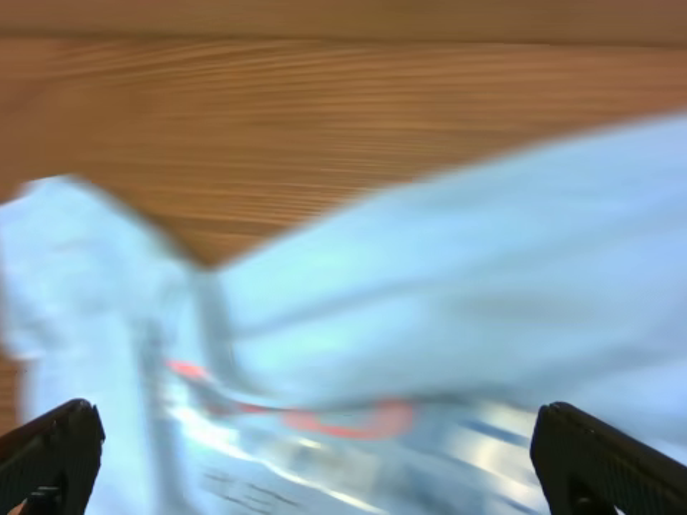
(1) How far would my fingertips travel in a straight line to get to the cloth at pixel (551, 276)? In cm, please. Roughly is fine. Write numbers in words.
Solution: Twenty-five centimetres.
